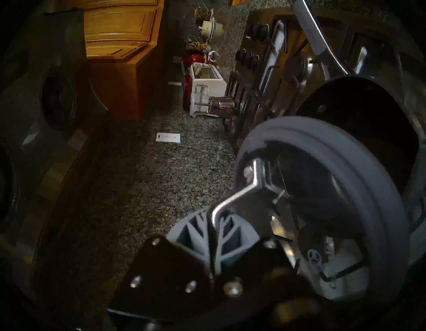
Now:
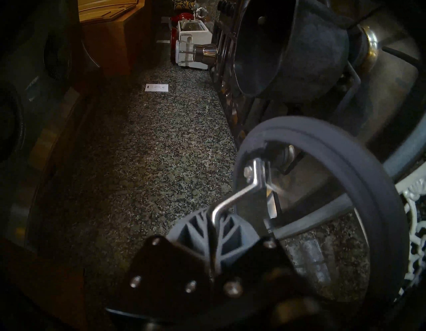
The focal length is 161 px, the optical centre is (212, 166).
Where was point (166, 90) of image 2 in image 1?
[178, 141]
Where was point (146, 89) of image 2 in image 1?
[157, 139]
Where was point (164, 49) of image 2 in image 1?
[175, 92]
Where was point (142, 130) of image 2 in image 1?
[151, 191]
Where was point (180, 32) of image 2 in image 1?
[194, 79]
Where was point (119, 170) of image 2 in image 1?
[124, 243]
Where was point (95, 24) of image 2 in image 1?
[104, 63]
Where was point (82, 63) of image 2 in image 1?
[89, 105]
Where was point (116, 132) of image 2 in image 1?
[122, 191]
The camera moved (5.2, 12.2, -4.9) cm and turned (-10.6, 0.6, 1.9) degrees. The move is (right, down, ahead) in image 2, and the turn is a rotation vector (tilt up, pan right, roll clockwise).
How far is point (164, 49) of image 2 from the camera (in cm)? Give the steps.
In image 1: (175, 92)
Lens distortion: too large to triangulate
Depth by eye ≈ 110.0 cm
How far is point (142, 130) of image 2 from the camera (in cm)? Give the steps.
In image 1: (151, 191)
Lens distortion: small
Without the rotation = (151, 191) rotated by (10.6, -0.6, -1.9) degrees = (150, 163)
Disparity in y = 163 - 130 = 33 px
Pixels from centre = 163 - 166 = -3 px
Depth = (focal length * move down - pixels from centre * move ahead) / disparity = (161 * 12.2 - (-3) * (-4.9)) / 33 = (1964.2 - 14.7) / 33 = 1949.5 / 33 = 59.1 cm
